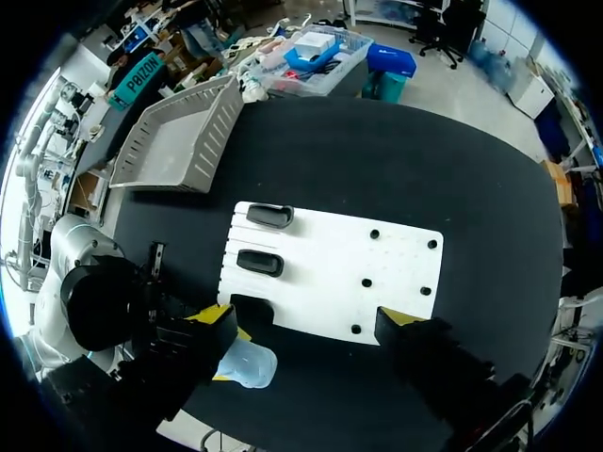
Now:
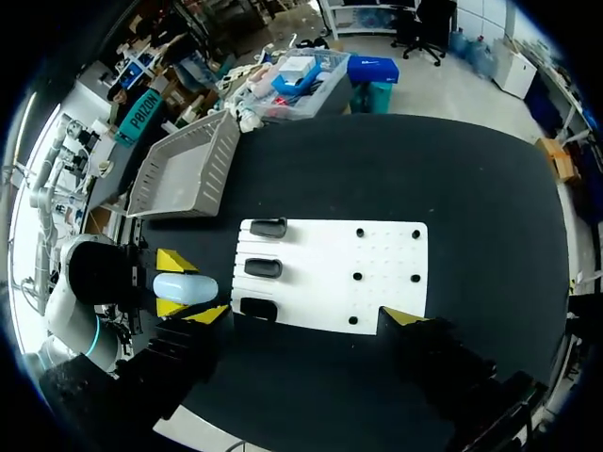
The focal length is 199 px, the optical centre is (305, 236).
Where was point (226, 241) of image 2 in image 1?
[217, 224]
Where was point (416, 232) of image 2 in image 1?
[433, 242]
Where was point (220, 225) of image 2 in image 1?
[210, 204]
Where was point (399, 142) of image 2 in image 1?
[422, 140]
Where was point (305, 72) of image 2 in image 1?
[323, 49]
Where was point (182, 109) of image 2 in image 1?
[183, 76]
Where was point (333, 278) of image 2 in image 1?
[338, 281]
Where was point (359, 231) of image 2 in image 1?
[374, 232]
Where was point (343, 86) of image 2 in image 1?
[360, 70]
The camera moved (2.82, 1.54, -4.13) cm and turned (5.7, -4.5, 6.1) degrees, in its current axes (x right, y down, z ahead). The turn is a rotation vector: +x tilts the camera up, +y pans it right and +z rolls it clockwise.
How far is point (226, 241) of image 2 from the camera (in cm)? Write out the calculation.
In image 1: (217, 224)
Lens distortion: too large to triangulate
Depth by eye ≈ 34.7 cm
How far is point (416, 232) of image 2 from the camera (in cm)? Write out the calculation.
In image 1: (433, 242)
Lens distortion: too large to triangulate
Depth by eye ≈ 24.2 cm
